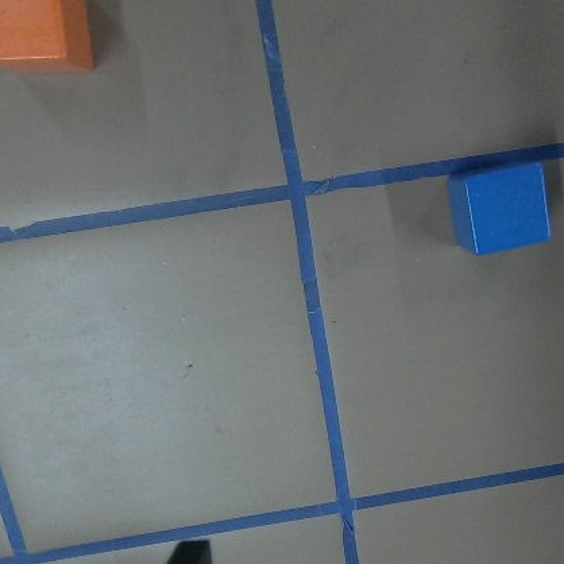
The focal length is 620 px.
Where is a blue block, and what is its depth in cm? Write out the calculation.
Pixel: (498, 203)
Edges: (453, 215), (545, 204)
Apparent span = √((545 − 453)² + (215 − 204)²) = 93 px
Real span ≈ 5.9 cm
Depth = focal length × real span ÷ apparent span = 620 × 5.9 ÷ 93 = 39.3 cm
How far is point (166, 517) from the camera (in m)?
0.467
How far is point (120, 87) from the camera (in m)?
0.395
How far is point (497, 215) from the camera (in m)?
0.383
